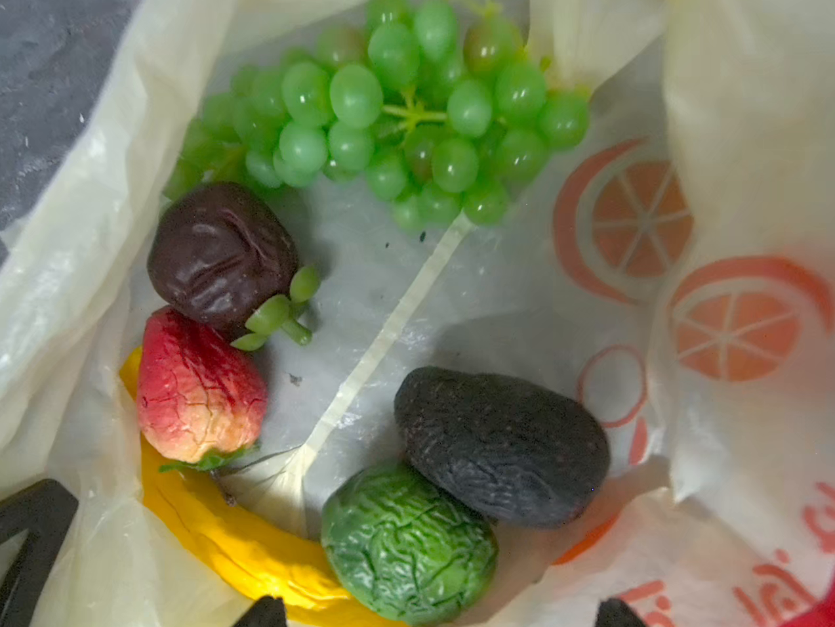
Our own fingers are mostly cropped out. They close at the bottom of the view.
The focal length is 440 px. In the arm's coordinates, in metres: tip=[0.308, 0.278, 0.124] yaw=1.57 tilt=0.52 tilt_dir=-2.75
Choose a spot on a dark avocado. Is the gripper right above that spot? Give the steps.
Dark avocado: at (510, 445)
Going straight down, the gripper lands at: (475, 516)
Gap right in the image ~ 0.013 m
Gap up in the image ~ 0.025 m
Image right, in the arm's axes = (cos(yaw), sin(yaw)) = (cos(1.57), sin(1.57)) = (0.001, 1.000)
Image up, in the arm's axes = (-sin(yaw), cos(yaw)) = (-1.000, 0.001)
Move = gap right * image right + gap up * image up = 0.013 * (0.001, 1.000) + 0.025 * (-1.000, 0.001) = (-0.025, 0.013) m
Goal = tip + move = (0.308, 0.278) + (-0.025, 0.013) = (0.283, 0.291) m
Distance to move = sqrt((-0.025)**2 + 0.013**2) = 0.028 m
Lined up (within 0.02 m)? 0.028 >= 0.02, so no
